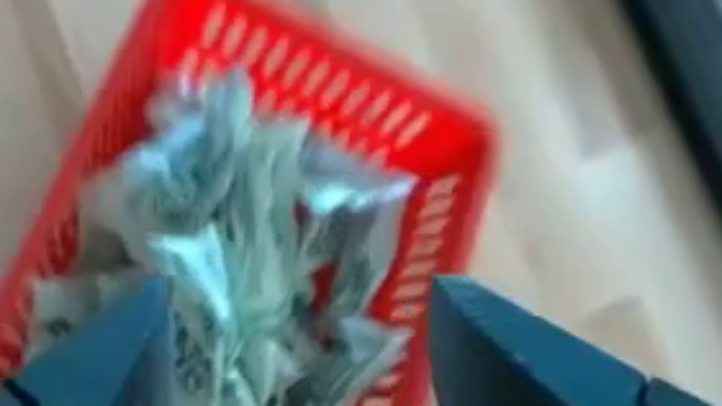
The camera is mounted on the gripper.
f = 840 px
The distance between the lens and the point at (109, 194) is 21.9 cm.
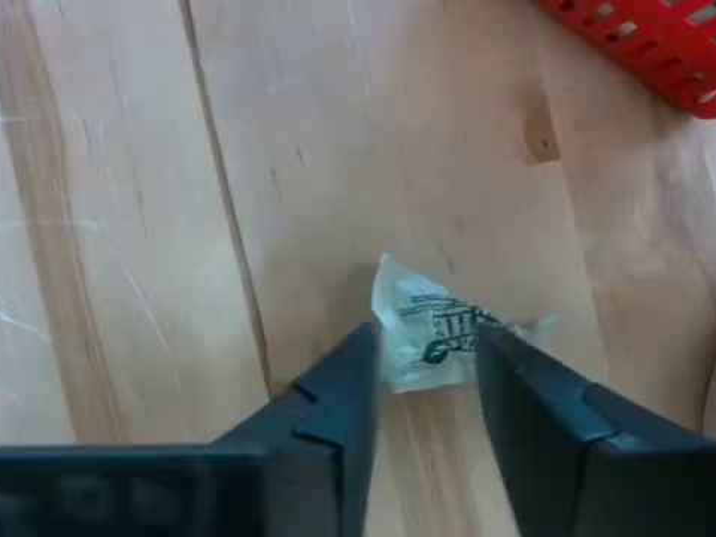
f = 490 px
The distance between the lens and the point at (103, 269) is 10.8 cm.
